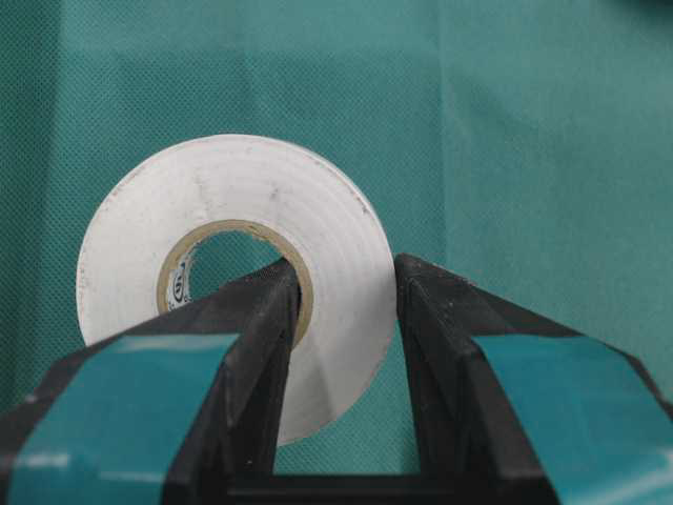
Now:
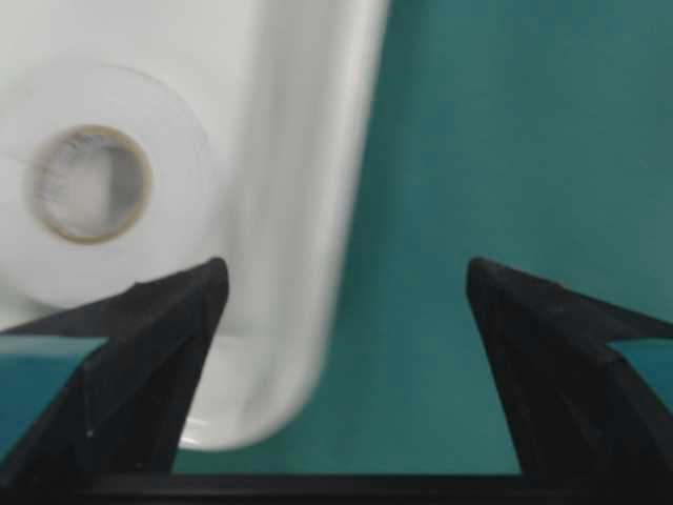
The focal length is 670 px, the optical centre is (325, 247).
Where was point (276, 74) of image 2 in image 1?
out of view
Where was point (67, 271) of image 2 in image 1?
out of view
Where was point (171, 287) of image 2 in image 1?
on the gripper
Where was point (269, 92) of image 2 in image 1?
out of view
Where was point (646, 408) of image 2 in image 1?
on the gripper
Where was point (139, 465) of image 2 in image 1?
on the gripper
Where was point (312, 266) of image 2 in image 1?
out of view
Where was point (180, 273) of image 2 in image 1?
on the gripper
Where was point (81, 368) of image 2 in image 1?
on the gripper
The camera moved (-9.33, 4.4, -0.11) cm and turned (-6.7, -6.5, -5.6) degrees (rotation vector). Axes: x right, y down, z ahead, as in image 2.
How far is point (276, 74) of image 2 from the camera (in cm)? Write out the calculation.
In image 1: out of view, so can't triangulate
Depth by eye ≈ 22.4 cm
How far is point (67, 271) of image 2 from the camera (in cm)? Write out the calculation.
In image 1: out of view, so can't triangulate
Depth by eye ≈ 22.0 cm
